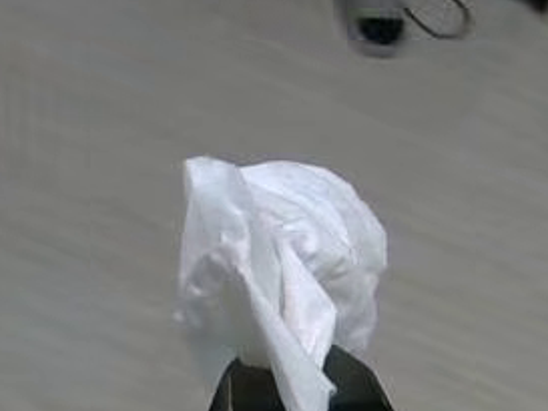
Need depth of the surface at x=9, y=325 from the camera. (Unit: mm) 897 millimeters.
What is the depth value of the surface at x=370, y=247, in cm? 11.8 centimeters.
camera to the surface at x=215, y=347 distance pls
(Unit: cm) 9.7 centimeters.
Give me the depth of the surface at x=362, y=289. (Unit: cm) 11.4 centimeters.
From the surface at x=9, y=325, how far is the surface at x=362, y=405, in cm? 87.9 centimeters.
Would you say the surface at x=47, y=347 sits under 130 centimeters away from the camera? Yes.
